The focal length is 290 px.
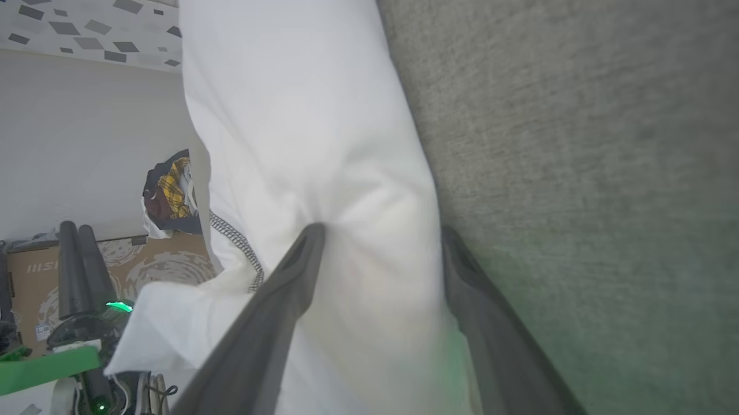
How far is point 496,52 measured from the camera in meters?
0.074

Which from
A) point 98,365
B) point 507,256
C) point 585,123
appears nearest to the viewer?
point 585,123

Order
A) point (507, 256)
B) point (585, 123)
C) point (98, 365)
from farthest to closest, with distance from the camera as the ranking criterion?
1. point (98, 365)
2. point (507, 256)
3. point (585, 123)

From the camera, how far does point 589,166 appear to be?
0.066m

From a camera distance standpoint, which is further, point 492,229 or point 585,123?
point 492,229

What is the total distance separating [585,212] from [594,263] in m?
0.014

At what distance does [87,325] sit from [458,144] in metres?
0.316

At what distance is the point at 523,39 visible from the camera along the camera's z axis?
0.224 ft

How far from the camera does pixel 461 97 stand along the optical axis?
85 mm

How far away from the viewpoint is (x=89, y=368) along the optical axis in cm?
21.6

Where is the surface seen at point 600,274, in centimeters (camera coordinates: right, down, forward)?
(5.8, 1.7, 7.2)

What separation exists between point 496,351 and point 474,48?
7.8 cm

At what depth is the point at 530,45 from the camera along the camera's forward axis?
68 millimetres

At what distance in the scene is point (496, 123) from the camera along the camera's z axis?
0.080 meters

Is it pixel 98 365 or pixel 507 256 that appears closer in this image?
pixel 507 256

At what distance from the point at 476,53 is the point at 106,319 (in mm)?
330

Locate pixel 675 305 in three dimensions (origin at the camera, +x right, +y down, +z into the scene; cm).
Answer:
(6.8, 2.2, 6.1)

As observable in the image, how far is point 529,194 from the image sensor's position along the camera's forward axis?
0.079 meters

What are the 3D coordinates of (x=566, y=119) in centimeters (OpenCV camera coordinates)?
(4.6, -2.1, 6.7)

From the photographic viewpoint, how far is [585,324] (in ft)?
0.257

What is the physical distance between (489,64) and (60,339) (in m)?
0.339

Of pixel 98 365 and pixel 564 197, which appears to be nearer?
pixel 564 197

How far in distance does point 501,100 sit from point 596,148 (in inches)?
1.02
